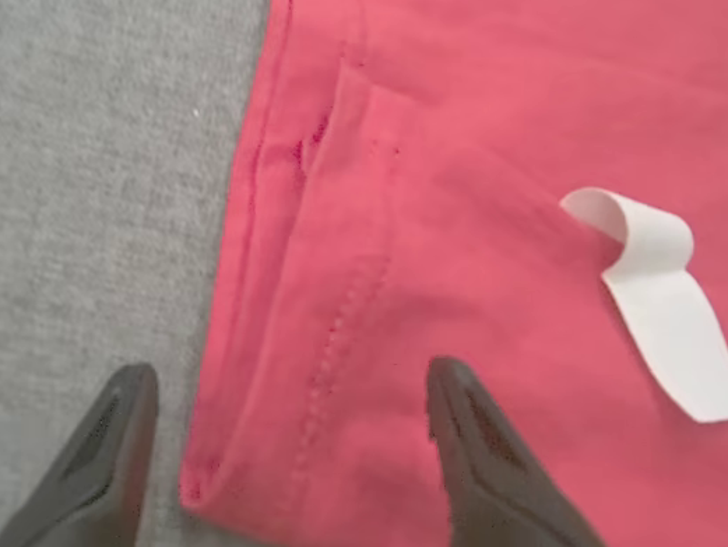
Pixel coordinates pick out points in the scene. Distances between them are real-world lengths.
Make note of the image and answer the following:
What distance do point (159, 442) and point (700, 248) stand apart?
134 mm

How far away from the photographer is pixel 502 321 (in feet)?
0.428

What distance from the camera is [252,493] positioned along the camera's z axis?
98 millimetres

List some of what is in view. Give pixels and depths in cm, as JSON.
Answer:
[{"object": "garment", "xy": [514, 67], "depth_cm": 17.0}]

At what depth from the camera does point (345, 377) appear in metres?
0.110

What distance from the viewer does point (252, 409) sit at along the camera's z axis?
0.327ft

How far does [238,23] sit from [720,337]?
0.401ft

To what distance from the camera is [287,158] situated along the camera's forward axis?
12.8cm

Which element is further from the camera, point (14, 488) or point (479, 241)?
point (479, 241)

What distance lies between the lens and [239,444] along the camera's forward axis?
0.320 feet

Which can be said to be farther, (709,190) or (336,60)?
(709,190)

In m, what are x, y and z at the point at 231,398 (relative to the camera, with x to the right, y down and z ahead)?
(-0.021, 0.019, 0.103)

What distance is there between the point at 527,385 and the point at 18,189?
0.315ft

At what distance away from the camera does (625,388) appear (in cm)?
13.7

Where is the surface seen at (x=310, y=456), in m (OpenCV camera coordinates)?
(-0.008, 0.028, 0.104)

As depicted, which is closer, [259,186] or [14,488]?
[14,488]

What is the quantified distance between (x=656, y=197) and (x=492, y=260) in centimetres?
5.9

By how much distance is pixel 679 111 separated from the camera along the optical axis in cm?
18.9
